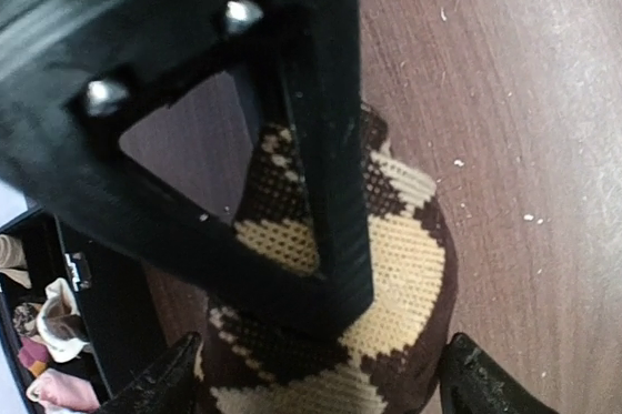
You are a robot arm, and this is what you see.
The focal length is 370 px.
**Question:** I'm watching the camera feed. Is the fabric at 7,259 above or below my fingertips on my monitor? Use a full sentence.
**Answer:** The fabric at 7,259 appears above the fingertips in the shot.

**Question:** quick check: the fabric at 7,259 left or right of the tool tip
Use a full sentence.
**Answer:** To bring the tool in line with the fabric at 7,259, nudge it left.

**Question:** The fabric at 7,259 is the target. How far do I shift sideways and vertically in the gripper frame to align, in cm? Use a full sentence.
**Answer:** The gripper should go 35.8 cm to the left and 14.1 cm down.

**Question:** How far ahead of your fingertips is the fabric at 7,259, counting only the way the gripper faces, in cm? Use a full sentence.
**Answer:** The forward offset of the fabric at 7,259 from the gripper's fingertips along the tool axis is 17.0 cm.

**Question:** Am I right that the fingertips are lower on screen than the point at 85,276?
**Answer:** Yes.

